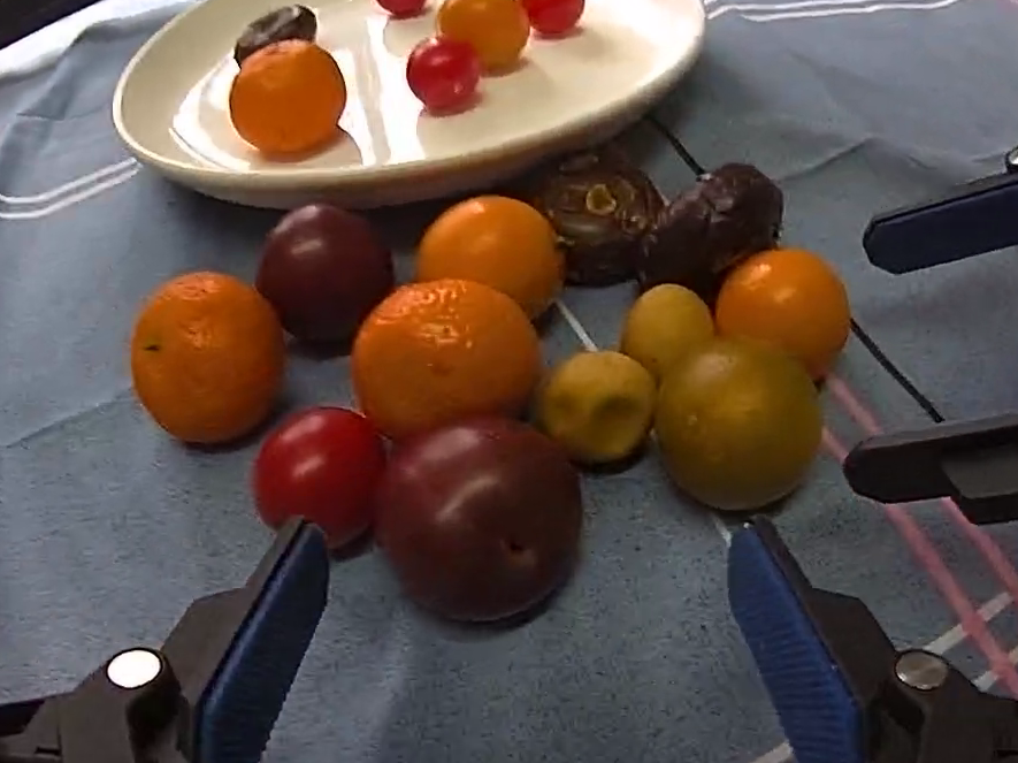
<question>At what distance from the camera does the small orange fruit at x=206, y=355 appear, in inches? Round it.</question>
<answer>6 inches.</answer>
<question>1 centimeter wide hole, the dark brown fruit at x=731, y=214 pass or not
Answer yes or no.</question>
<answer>No.</answer>
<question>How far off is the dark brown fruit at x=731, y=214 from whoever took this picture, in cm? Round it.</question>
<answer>18 centimeters.</answer>
